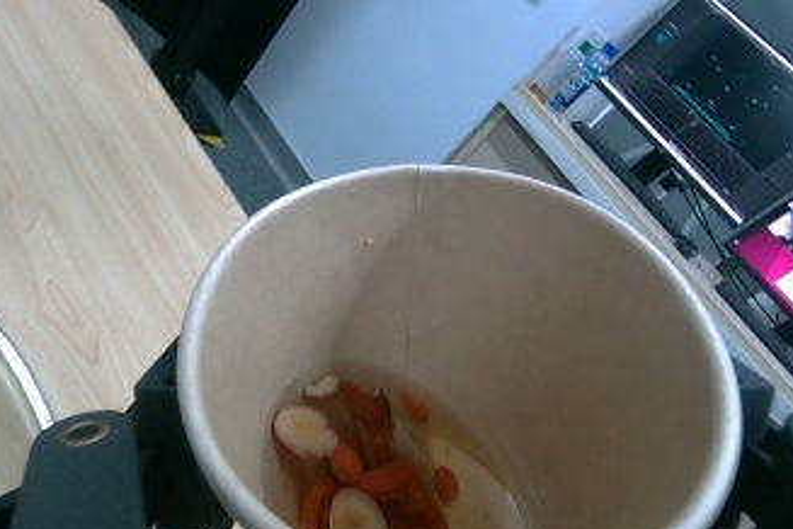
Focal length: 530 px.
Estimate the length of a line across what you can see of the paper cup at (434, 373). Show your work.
True span: about 7.1 cm
Endpoints: (178, 373), (733, 373)
Apparent span = 733 - 178 = 555 px
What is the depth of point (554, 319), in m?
0.101
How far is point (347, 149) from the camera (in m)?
1.663
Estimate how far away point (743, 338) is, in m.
1.136
